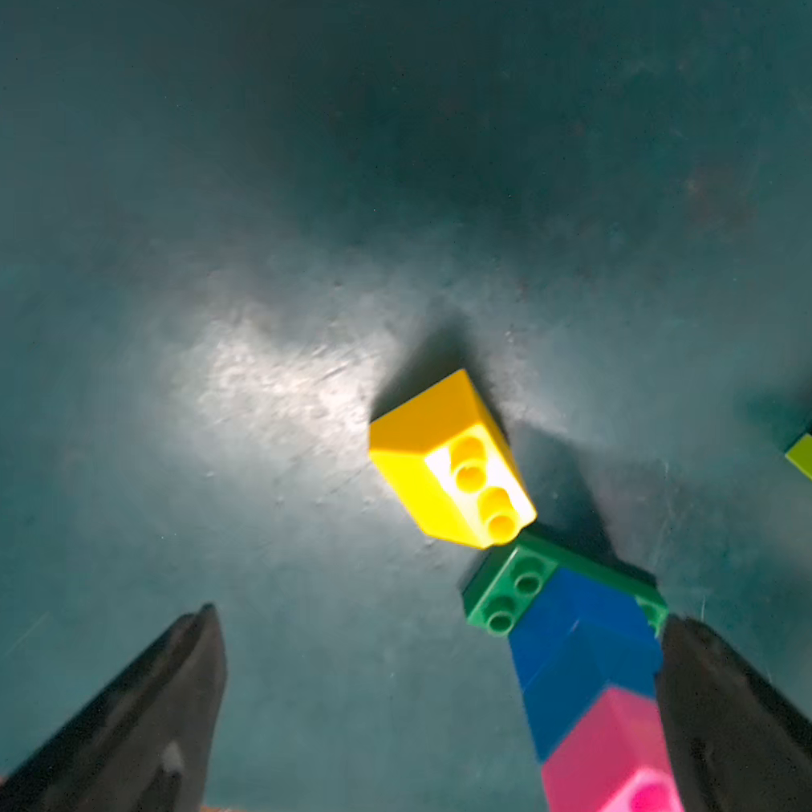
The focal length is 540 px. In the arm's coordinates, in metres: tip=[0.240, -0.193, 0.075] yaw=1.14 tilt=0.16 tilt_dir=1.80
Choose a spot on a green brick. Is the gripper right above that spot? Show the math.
Green brick: pixel (517, 566)
Going straight down, the gripper lands at: (423, 499)
Offset right in the image ≈ 0.029 m
Offset up in the image ≈ -0.035 m
Image right, in the arm's axes = (cos(yaw), sin(yaw)) = (cos(1.14), sin(1.14)) = (0.418, 0.909)
Image up, in the arm's axes = (-sin(yaw), cos(yaw)) = (-0.909, 0.418)
Move = offset right × image right + offset up × image up = 0.029 × (0.418, 0.909) + (-0.035) × (-0.909, 0.418) = (0.044, 0.012) m
New position = tip + move = (0.240, -0.193) + (0.044, 0.012) = (0.284, -0.181) m
Distance to move = √(0.044² + 0.012²) = 0.046 m
Lined up (within 0.02 m)? 0.046 ≥ 0.02, so no
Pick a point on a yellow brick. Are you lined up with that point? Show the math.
Yellow brick: pixel (443, 459)
Going straight down, the gripper lands at: (423, 499)
Offset right in the image ≈ 0.005 m
Offset up in the image ≈ 0.013 m
Image right, in the arm's axes = (cos(yaw), sin(yaw)) = (cos(1.14), sin(1.14)) = (0.418, 0.909)
Image up, in the arm's axes = (-sin(yaw), cos(yaw)) = (-0.909, 0.418)
Move = offset right × image right + offset up × image up = 0.005 × (0.418, 0.909) + 0.013 × (-0.909, 0.418) = (-0.010, 0.010) m
New position = tip + move = (0.240, -0.193) + (-0.010, 0.010) = (0.230, -0.183) m
Distance to move = √((-0.010)² + 0.010²) = 0.014 m
Lined up (within 0.02 m)? 0.014 < 0.02, so yes
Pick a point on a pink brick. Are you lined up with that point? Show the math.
Pink brick: pixel (608, 780)
Going straight down, the gripper lands at: (423, 499)
Offset right in the image ≈ 0.038 m
Offset up in the image ≈ -0.046 m
Image right, in the arm's axes = (cos(yaw), sin(yaw)) = (cos(1.14), sin(1.14)) = (0.418, 0.909)
Image up, in the arm's axes = (-sin(yaw), cos(yaw)) = (-0.909, 0.418)
Move = offset right × image right + offset up × image up = 0.038 × (0.418, 0.909) + (-0.046) × (-0.909, 0.418) = (0.058, 0.015) m
New position = tip + move = (0.240, -0.193) + (0.058, 0.015) = (0.298, -0.178) m
Distance to move = √(0.058² + 0.015²) = 0.060 m
Lined up (within 0.02 m)? 0.060 ≥ 0.02, so no
